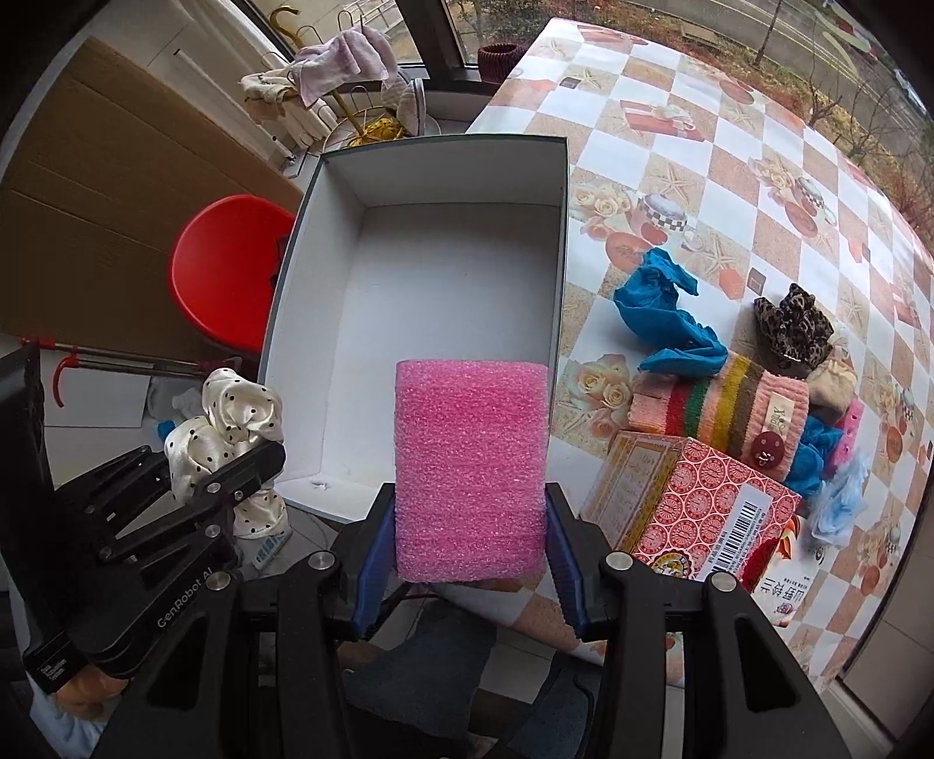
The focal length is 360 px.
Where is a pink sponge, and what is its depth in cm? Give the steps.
Position in the image: (471, 422)
Edge pixels: (396, 470), (544, 470)
Apparent size = 544 − 396 = 148 px
Actual size ≈ 4.5 cm
Distance from the camera = focal length × actual size ÷ apparent size = 360 × 4.5 ÷ 148 = 10.9 cm
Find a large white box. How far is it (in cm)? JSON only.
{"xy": [426, 246], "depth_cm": 31.5}
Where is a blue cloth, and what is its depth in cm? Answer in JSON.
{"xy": [692, 351], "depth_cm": 22.5}
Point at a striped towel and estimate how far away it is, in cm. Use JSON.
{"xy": [721, 409], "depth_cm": 21.6}
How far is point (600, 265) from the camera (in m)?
0.287
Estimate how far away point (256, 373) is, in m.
0.841
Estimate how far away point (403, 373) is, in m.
0.105
